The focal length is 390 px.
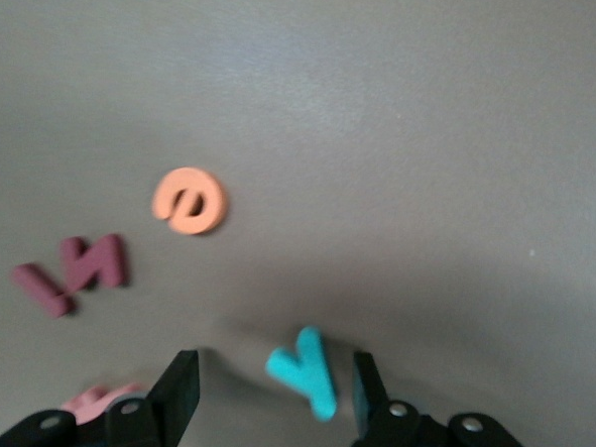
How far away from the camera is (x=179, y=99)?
0.510 feet

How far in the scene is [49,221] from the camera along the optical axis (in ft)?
0.54

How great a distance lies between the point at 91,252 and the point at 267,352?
81 mm

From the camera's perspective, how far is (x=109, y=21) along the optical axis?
157mm

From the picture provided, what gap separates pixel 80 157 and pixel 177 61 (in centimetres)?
5.7

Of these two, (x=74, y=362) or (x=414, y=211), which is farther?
(x=74, y=362)

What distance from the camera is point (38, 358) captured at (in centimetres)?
17.1

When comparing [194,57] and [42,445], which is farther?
[194,57]

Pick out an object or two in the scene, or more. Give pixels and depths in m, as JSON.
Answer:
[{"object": "pink letter", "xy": [97, 398], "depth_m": 0.161}]

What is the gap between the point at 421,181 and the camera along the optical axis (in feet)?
0.48

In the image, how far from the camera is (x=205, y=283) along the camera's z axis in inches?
6.29

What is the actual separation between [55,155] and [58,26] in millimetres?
52

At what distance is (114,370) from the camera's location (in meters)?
0.17

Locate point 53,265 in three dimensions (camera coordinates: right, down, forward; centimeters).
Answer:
(-10.4, 1.8, 16.6)

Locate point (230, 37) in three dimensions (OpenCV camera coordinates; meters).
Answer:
(-0.026, -0.072, 0.151)

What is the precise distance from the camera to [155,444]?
0.303 ft

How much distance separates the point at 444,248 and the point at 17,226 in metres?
0.18

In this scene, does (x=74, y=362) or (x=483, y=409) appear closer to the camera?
(x=483, y=409)
